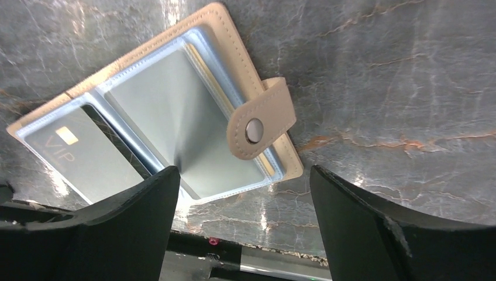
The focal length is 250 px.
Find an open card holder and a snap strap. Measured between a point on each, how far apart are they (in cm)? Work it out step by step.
Open card holder: pixel (176, 105), depth ~ 13.0 cm
Snap strap: pixel (258, 120), depth ~ 10.7 cm
Gap across the image ~ 4.2 cm
Depth gap = 13.0 - 10.7 = 2.3 cm
Straight-line distance = sqrt(gap across the image**2 + depth gap**2) = sqrt(4.2**2 + 2.3**2) = 4.8 cm
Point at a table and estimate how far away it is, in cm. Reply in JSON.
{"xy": [381, 88], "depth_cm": 12.1}
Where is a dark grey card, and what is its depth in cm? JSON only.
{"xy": [82, 154], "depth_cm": 15.8}
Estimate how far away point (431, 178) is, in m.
0.146
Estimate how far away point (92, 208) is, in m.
0.085
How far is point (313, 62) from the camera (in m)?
0.118
